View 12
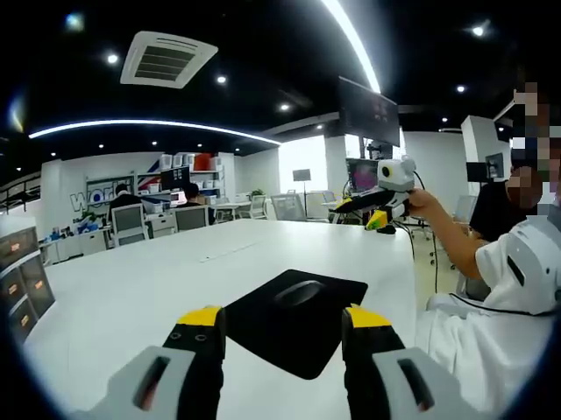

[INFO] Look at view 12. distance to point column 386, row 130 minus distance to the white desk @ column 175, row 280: 55.1 centimetres.
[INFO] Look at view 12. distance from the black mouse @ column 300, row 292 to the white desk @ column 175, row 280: 32.7 centimetres.
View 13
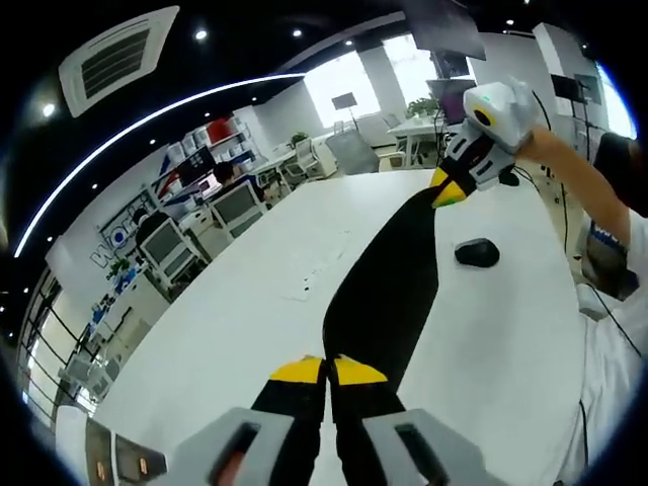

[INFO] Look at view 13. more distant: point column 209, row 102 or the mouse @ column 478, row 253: Point column 209, row 102.
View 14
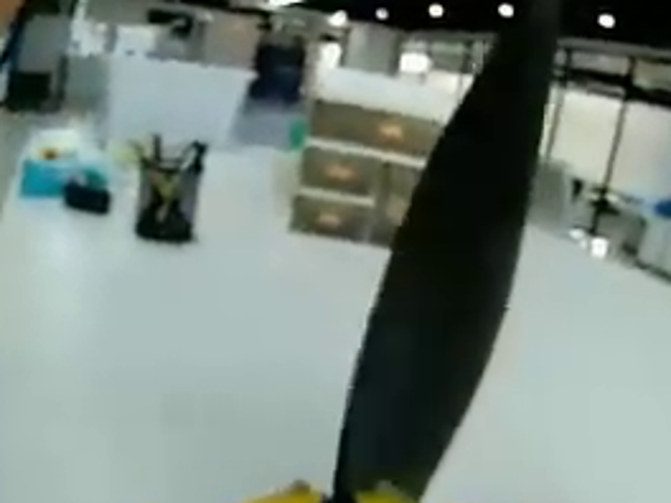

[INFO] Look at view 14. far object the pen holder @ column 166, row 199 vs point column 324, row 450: The pen holder @ column 166, row 199.
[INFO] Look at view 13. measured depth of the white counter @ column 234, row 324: 48.3 centimetres.
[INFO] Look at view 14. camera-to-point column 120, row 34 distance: 603.1 centimetres.
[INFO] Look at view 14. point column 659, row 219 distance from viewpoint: 270.0 centimetres.
